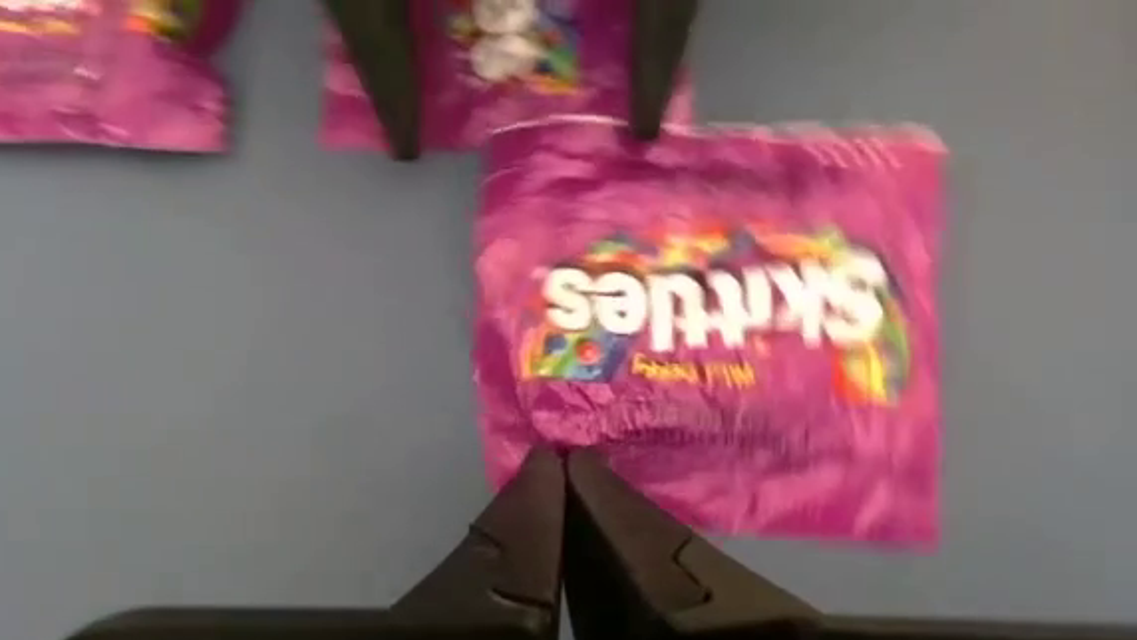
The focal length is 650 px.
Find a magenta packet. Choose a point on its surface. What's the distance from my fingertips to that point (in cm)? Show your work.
Where the fingertips would meet: at (569, 470), depth ≈ 10.9 cm
Magenta packet: at (706, 328), depth ≈ 11.4 cm
Forward = object depth - fingertip depth = 11.4 - 10.9 = 0.5 cm
Right of the fingertips ≈ 2.5 cm
Down from the fingertips ≈ -2.4 cm
Distance = √(forward² + right² + down²) = √(0.5² + 2.5² + (-2.4)²) = 3.5 cm
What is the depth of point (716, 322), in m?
0.11
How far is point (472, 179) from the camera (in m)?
0.13
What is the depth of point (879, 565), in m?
0.11
